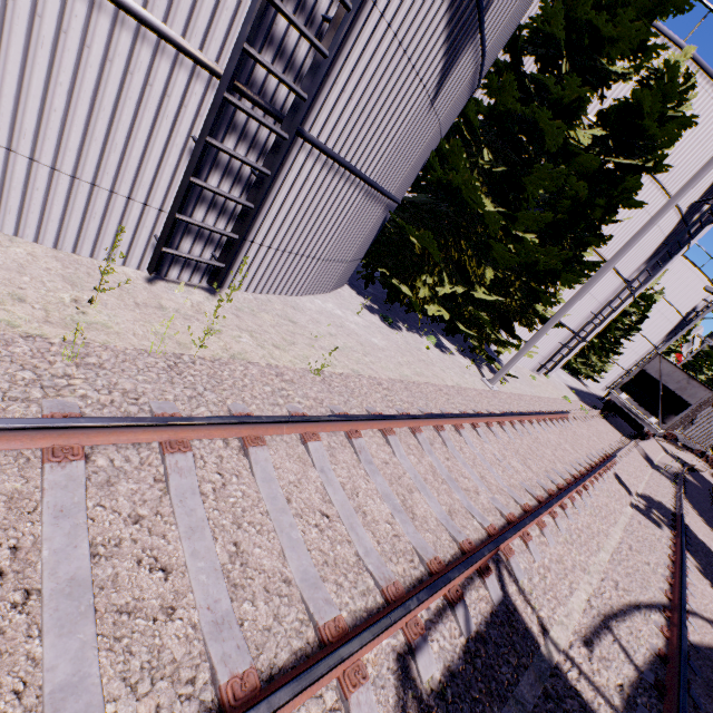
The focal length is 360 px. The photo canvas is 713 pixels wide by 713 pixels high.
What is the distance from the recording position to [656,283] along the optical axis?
27.0 meters

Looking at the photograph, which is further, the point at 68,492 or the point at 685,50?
the point at 685,50

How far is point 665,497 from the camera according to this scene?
13.6 meters

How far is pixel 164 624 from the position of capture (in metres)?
2.21

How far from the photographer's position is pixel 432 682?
297cm

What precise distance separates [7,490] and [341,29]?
5473 mm

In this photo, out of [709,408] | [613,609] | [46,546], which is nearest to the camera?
[46,546]

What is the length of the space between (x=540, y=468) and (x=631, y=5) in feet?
35.7

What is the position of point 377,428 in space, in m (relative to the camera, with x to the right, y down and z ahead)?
(0.30, 1.06, 5.24)

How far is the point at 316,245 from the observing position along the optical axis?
7188 millimetres

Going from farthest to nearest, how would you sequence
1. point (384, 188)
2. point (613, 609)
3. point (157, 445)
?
point (384, 188)
point (613, 609)
point (157, 445)

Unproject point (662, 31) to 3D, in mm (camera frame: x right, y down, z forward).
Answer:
(10421, -11066, 12148)

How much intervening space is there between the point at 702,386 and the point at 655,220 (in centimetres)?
1342

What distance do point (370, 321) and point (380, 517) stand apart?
629 centimetres

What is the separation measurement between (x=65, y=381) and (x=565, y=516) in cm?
815

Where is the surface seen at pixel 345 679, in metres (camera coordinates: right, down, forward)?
(-0.07, 2.24, 2.47)

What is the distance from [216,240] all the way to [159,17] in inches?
99.8

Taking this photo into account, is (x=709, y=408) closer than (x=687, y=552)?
No

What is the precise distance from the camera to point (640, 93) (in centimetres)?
1088

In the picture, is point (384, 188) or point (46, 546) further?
point (384, 188)

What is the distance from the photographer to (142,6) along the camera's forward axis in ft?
11.5

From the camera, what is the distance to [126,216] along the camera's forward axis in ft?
15.3

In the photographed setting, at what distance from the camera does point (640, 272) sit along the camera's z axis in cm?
1616
